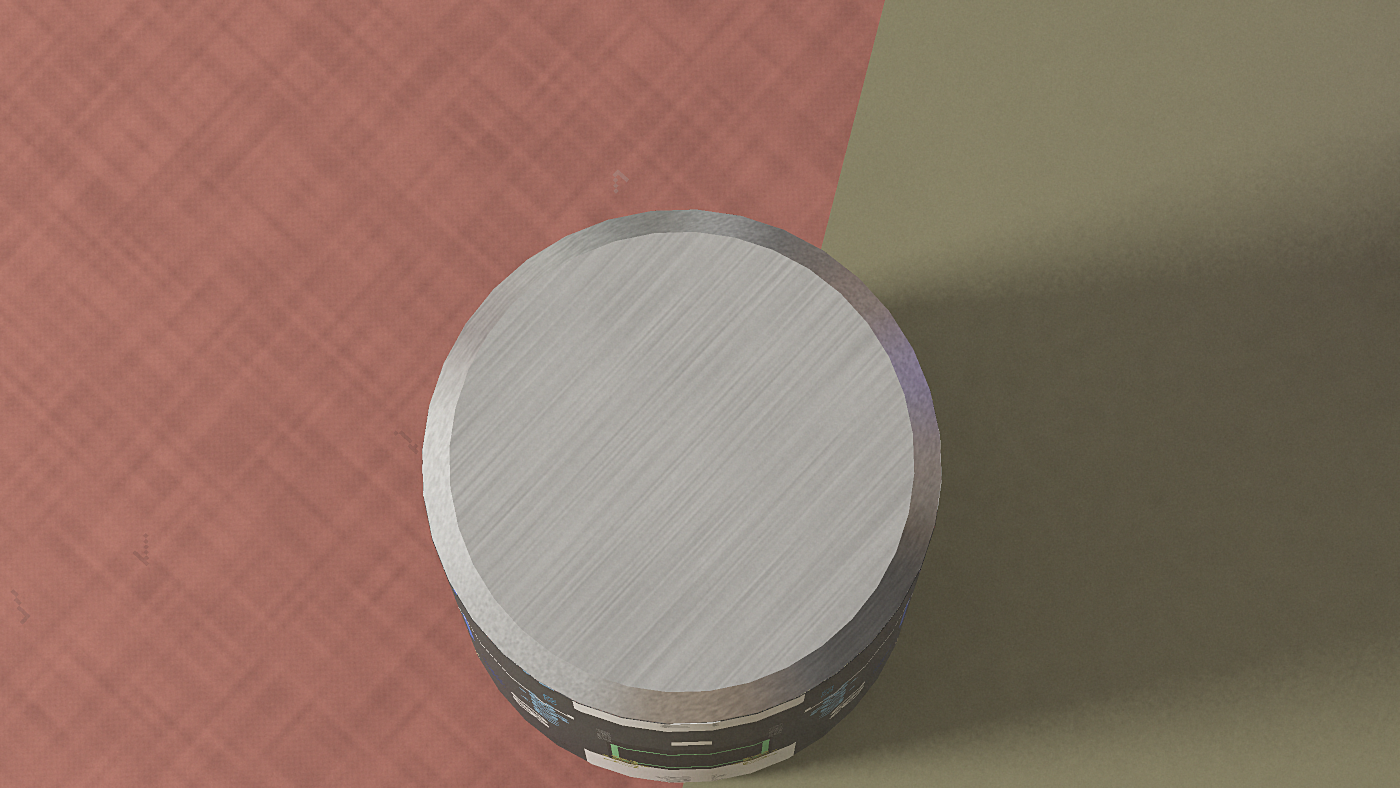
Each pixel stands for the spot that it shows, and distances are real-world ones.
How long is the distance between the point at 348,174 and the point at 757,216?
0.067 meters

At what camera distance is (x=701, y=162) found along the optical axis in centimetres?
87.9

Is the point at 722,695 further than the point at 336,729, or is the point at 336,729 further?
the point at 336,729

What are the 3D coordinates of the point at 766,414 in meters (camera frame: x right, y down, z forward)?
(0.009, 0.003, 0.760)

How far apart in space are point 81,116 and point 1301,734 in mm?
223

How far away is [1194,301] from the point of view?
2.868 feet

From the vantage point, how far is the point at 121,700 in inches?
34.06

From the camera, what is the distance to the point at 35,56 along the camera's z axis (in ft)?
2.892

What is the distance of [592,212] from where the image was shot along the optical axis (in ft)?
2.879

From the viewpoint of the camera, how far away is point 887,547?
2.484ft

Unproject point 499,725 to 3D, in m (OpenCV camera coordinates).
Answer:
(-0.032, 0.053, 0.864)

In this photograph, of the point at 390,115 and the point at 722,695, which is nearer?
the point at 722,695

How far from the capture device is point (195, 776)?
0.863 meters

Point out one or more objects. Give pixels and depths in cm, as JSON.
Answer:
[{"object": "can", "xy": [682, 491], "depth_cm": 75.8}]

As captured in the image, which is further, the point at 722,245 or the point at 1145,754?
the point at 1145,754

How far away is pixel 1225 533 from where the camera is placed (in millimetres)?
868

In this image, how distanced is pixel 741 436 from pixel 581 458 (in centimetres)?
2.3
